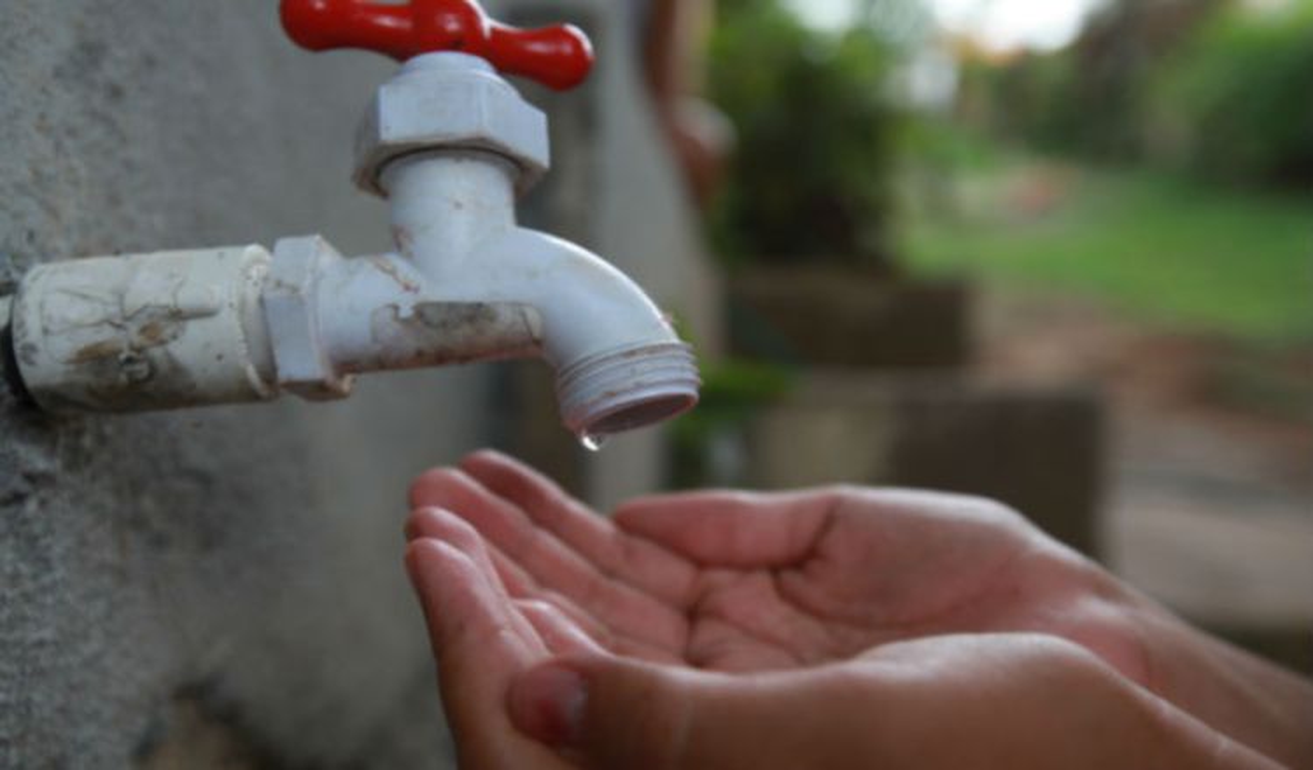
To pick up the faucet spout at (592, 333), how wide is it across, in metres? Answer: It measures about 0.021 m.
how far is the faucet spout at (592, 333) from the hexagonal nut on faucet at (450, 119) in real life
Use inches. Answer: approx 1.8 in
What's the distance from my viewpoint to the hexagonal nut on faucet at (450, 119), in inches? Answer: The depth is 9.8 in.
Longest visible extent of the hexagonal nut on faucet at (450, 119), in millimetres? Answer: Looks like 33 mm.
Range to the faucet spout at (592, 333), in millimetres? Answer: Estimated at 248 mm.
